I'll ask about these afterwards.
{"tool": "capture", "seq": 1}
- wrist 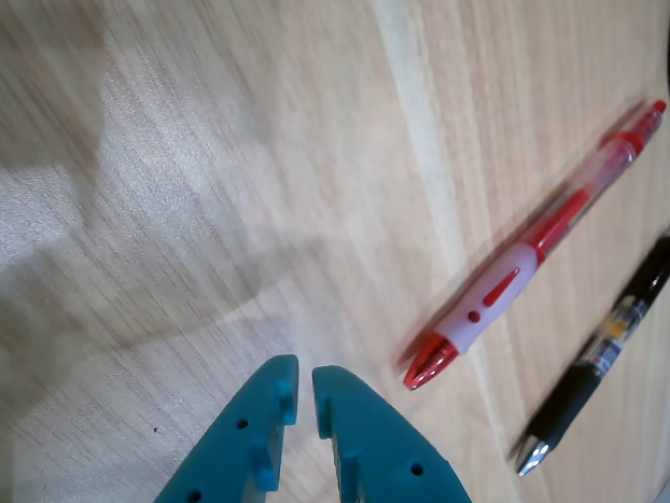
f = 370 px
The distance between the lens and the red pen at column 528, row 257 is nineteen centimetres.
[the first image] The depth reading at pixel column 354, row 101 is fourteen centimetres.
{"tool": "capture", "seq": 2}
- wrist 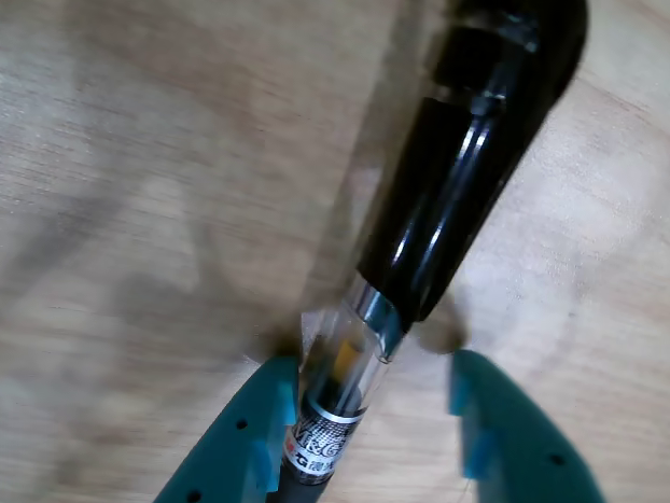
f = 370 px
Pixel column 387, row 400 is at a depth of fourteen centimetres.
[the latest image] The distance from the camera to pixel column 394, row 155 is ten centimetres.
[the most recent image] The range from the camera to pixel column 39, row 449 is twelve centimetres.
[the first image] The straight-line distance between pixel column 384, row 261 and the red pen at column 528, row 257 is eight centimetres.
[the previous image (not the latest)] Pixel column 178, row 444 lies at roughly fourteen centimetres from the camera.
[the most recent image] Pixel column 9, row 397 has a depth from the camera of eleven centimetres.
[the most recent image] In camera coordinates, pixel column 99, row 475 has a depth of thirteen centimetres.
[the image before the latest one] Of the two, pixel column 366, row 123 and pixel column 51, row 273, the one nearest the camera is pixel column 51, row 273.
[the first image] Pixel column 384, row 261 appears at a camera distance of seventeen centimetres.
